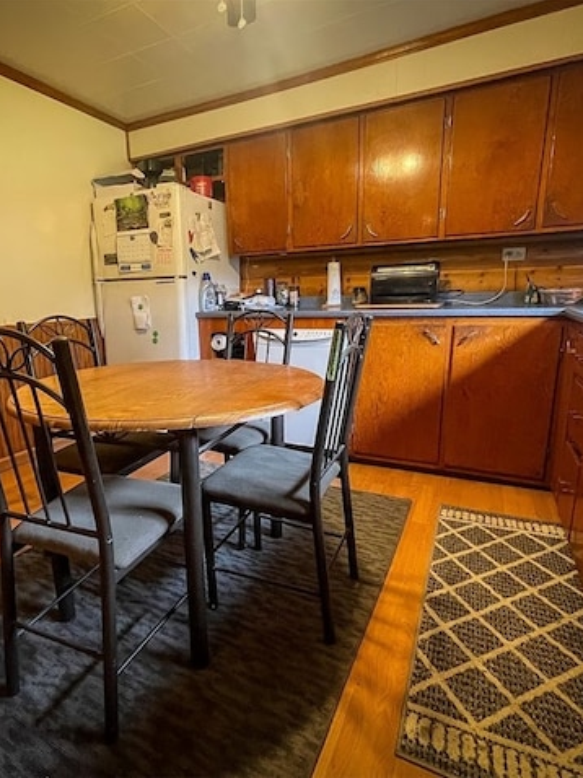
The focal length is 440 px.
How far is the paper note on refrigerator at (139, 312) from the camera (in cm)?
299.2
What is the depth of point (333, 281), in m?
3.01
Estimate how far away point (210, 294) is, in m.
3.03
